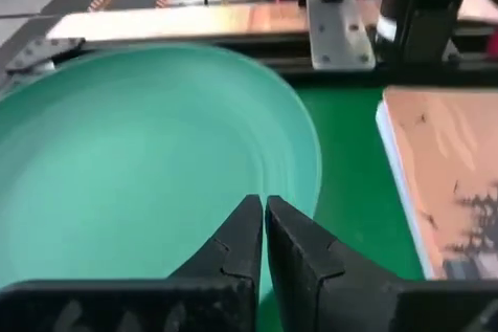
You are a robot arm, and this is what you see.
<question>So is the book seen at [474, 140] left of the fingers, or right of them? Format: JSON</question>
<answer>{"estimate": "right"}</answer>
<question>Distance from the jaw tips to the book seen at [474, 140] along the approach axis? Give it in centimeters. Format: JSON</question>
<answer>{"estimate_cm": 11.0}</answer>
